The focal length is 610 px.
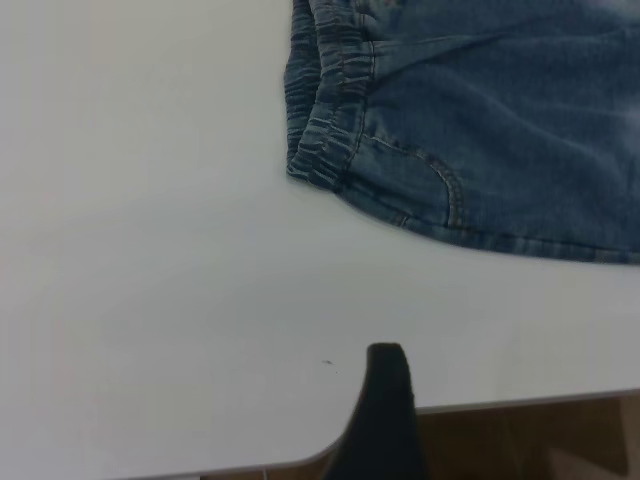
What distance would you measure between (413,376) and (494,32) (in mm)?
296

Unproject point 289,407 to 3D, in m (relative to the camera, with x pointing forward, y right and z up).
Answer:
(0.396, -0.024, -0.104)

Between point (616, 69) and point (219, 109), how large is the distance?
13.02 inches

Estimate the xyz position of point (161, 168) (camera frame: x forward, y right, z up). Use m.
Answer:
(0.501, -0.135, 0.064)

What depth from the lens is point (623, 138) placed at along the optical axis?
1.586ft

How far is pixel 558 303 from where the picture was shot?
429mm

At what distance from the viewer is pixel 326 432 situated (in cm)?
38.6

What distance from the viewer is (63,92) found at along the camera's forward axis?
0.54 metres

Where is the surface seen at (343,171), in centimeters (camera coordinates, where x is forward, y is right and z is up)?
(47.5, 1.3, 5.9)

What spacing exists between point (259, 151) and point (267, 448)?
242 mm

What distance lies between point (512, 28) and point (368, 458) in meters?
0.50

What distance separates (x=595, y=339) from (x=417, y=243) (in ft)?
0.45

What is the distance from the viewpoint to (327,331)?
0.42m

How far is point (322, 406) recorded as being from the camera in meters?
0.40

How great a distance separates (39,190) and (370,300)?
0.28 meters

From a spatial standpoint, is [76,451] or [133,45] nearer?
[76,451]

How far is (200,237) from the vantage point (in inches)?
18.44

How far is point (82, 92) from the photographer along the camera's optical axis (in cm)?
53.6

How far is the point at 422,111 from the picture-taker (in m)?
0.48
